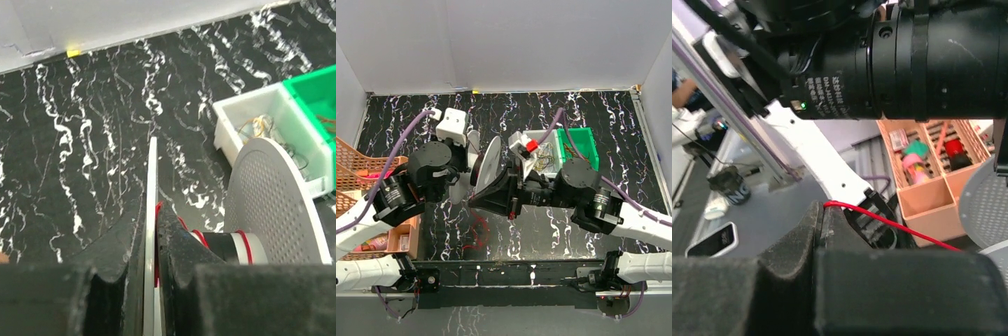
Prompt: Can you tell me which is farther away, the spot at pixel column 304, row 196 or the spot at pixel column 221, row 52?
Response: The spot at pixel column 221, row 52

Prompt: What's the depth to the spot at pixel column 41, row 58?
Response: 65.8 cm

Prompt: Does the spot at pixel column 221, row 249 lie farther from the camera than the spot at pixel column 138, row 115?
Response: No

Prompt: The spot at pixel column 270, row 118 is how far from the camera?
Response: 55.5 cm

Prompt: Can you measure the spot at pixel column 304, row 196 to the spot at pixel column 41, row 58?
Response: 65.5 cm

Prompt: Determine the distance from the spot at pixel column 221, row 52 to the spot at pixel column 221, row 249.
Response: 56.7 cm

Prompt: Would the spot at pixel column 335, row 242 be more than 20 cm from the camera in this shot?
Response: Yes

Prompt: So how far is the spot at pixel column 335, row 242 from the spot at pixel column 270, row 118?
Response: 21.7 cm

